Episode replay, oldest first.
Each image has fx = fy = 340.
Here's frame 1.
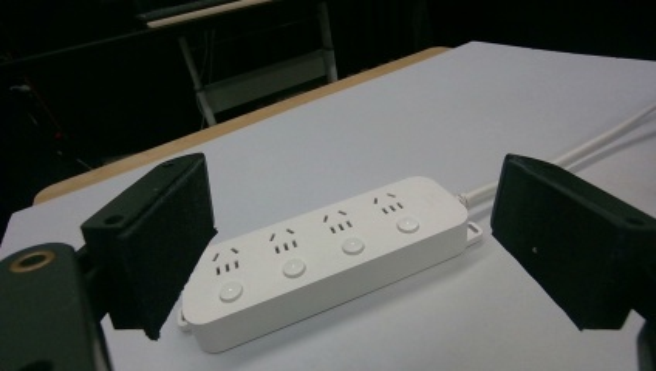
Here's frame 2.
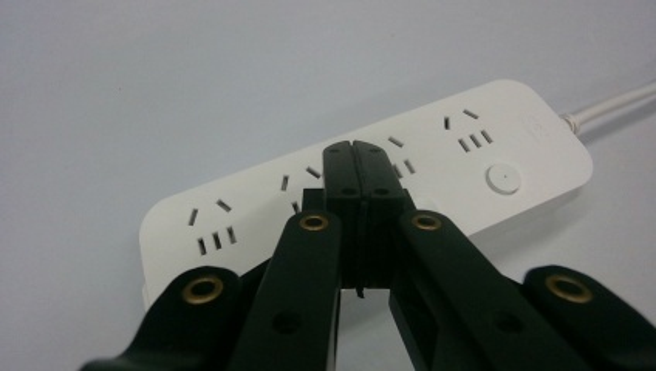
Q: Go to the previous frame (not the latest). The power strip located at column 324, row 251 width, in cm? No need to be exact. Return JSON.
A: {"answer_cm": 7}
